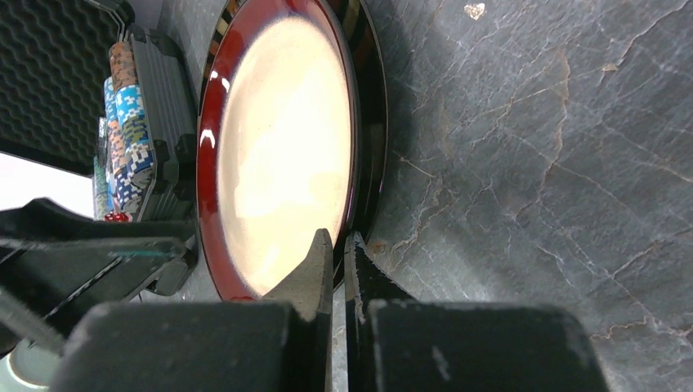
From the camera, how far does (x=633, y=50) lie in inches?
4.26

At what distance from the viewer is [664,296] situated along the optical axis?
0.105 meters

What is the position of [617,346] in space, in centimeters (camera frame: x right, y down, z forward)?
(8.9, 4.9, 11.4)

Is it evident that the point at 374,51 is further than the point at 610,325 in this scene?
Yes

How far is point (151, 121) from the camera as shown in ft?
1.094

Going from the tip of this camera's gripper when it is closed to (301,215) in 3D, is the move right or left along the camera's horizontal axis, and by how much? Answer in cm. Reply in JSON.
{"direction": "left", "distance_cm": 2.4}

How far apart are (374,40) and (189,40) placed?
336mm

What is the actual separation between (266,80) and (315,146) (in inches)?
2.68

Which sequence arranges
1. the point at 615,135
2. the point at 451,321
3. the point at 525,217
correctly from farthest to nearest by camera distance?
the point at 525,217 > the point at 615,135 > the point at 451,321

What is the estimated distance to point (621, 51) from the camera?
4.35 inches

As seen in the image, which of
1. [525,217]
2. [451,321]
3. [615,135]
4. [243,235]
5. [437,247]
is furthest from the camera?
[243,235]

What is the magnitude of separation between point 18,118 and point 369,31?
0.613 metres

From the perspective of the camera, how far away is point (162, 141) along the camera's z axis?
32.7 cm

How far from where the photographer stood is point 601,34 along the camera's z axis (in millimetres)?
114

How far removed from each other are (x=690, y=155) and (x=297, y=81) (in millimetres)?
169

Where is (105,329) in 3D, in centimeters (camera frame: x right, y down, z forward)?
(-2.2, 1.2, 3.3)

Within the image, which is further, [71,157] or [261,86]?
[71,157]

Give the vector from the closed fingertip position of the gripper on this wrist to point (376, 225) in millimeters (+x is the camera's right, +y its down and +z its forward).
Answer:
(19, -1, 43)

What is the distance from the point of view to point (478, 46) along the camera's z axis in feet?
0.477

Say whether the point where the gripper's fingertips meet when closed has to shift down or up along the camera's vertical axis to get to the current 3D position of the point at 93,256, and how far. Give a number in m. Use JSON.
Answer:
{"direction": "down", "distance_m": 0.020}

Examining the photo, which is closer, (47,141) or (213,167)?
(213,167)

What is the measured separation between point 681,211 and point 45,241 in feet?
0.964

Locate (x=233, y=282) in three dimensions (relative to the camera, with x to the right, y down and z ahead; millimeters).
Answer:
(-78, 60, 247)

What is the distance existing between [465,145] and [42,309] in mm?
248

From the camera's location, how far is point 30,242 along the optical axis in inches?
7.87

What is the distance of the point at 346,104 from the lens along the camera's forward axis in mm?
167

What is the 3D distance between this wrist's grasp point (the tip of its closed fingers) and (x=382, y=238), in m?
0.046
